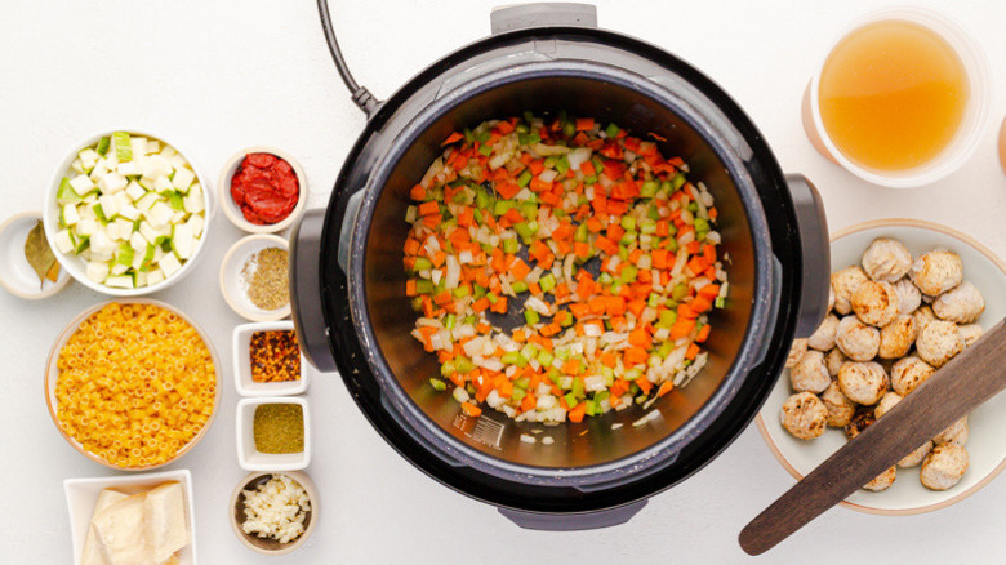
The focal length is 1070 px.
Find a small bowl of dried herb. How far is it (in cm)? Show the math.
Pixel: (257, 277)
Edges: (254, 235), (259, 320)
Apparent size = √((259 − 254)² + (320 − 235)²) = 85 px
Actual size ≈ 6.0 cm
Distance from the camera = focal length × actual size / apparent size = 1070 × 6.0 / 85 = 75.5 cm
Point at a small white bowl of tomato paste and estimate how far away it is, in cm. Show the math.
Pixel: (262, 190)
Edges: (222, 170), (303, 209)
Apparent size = √((303 − 222)² + (209 − 170)²) = 90 px
Actual size ≈ 6.2 cm
Distance from the camera = focal length × actual size / apparent size = 1070 × 6.2 / 90 = 73.7 cm
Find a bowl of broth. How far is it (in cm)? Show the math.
Pixel: (899, 98)
Edges: (817, 147), (980, 50)
Apparent size = √((980 − 817)² + (147 − 50)²) = 190 px
Actual size ≈ 12.5 cm
Distance from the camera = focal length × actual size / apparent size = 1070 × 12.5 / 190 = 70.4 cm
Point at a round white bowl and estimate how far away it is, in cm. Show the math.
Pixel: (56, 374)
Edges: (45, 370), (219, 394)
Apparent size = √((219 − 45)² + (394 − 370)²) = 176 px
Actual size ≈ 12.3 cm
Distance from the camera = focal length × actual size / apparent size = 1070 × 12.3 / 176 = 74.8 cm
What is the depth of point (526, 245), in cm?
70.3
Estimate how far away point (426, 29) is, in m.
0.749
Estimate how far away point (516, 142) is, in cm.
68.0
